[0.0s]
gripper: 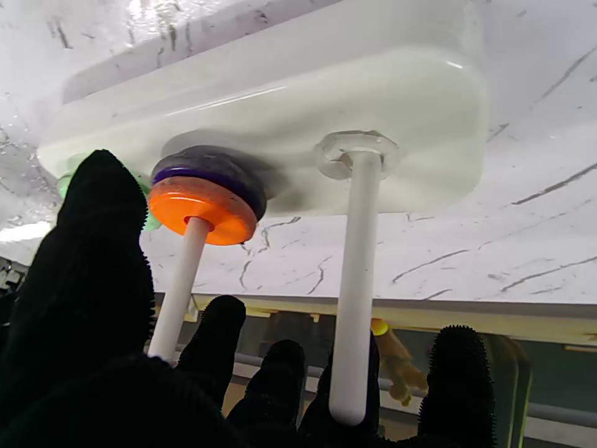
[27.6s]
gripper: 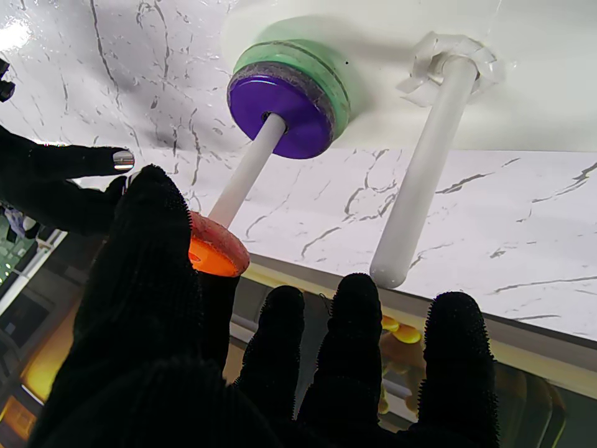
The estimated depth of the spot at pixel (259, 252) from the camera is 53 cm.
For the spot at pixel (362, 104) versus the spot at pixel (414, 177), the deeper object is the spot at pixel (362, 104).
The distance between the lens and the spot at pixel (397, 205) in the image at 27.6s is 11 cm.
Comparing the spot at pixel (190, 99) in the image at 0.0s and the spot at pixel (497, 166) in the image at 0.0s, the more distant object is the spot at pixel (497, 166) in the image at 0.0s.
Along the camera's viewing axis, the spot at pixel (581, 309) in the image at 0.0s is 51 cm out.
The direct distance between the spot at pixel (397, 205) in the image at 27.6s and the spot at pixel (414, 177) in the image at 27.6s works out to 1 cm.
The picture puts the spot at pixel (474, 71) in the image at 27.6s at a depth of 13 cm.
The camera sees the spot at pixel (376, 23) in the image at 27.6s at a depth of 13 cm.
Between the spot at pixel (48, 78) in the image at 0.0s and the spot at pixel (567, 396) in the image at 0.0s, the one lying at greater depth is the spot at pixel (567, 396) in the image at 0.0s.
